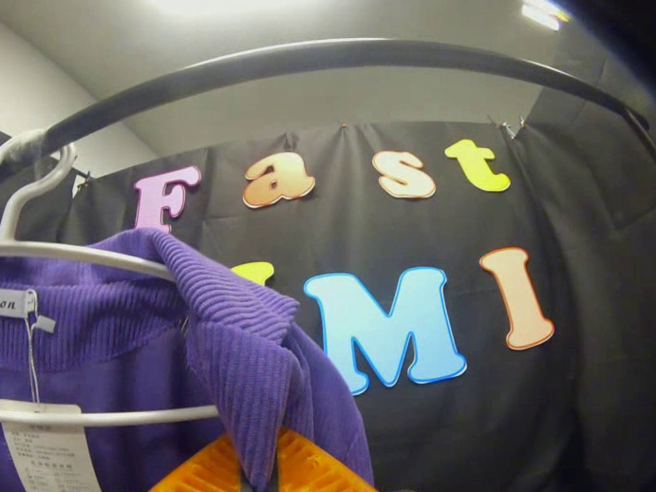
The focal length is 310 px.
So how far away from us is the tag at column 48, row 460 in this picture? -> Looks like 6.0 centimeters.
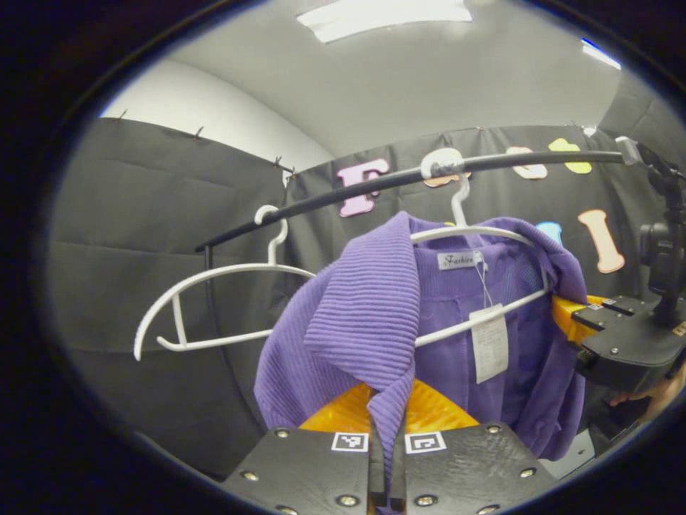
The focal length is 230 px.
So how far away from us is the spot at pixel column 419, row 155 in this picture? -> Looks like 101.7 centimeters.
